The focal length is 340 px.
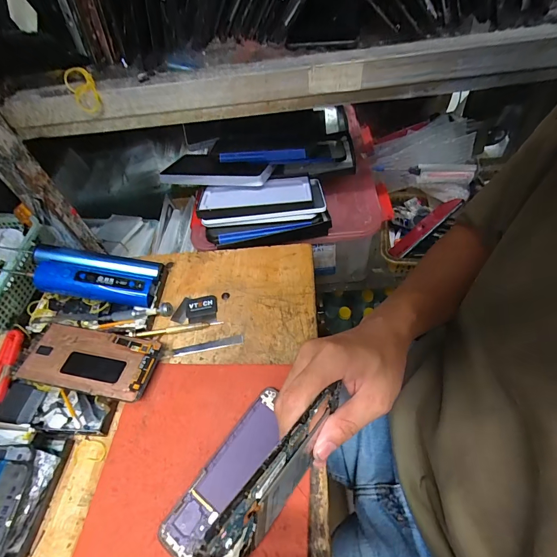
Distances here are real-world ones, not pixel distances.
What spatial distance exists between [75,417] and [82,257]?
191 millimetres

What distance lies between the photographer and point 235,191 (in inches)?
20.90

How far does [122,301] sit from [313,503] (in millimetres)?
314

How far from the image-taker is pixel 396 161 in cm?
60.4

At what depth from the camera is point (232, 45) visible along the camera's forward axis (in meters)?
0.343

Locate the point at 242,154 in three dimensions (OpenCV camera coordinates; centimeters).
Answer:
(-5.6, -19.2, 52.9)

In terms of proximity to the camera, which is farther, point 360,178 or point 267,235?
point 360,178

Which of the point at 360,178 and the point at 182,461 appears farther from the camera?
the point at 360,178

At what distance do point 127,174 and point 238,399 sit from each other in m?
0.599

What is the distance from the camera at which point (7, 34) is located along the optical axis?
0.331m

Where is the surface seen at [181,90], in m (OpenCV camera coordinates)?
(-0.091, -0.176, 0.322)

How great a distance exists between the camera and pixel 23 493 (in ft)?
0.964

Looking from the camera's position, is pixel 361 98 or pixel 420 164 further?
pixel 420 164

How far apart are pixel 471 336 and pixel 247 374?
9.36 inches

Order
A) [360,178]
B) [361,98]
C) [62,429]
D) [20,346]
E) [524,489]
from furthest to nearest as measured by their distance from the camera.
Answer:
[360,178] > [20,346] > [62,429] > [361,98] > [524,489]

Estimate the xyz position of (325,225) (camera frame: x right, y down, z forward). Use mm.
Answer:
(69, -77, 493)

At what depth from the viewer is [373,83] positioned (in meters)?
0.308

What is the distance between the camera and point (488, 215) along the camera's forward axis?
12.94 inches

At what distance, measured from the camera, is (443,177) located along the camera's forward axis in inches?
23.31

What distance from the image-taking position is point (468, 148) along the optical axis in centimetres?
58.1

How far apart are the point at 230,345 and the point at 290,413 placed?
186 millimetres

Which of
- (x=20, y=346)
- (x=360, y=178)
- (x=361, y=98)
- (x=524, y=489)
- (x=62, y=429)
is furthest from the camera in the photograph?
(x=360, y=178)

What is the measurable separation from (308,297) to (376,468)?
10.03 inches
